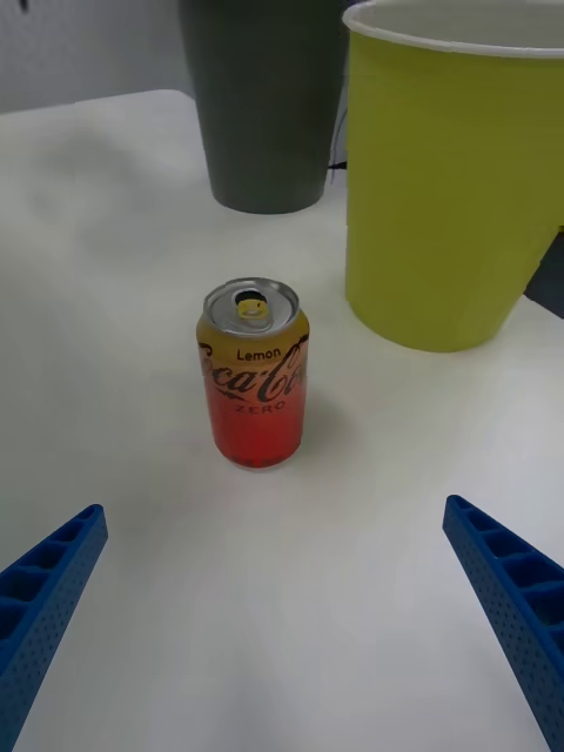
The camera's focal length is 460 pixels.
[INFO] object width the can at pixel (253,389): 6.2 cm
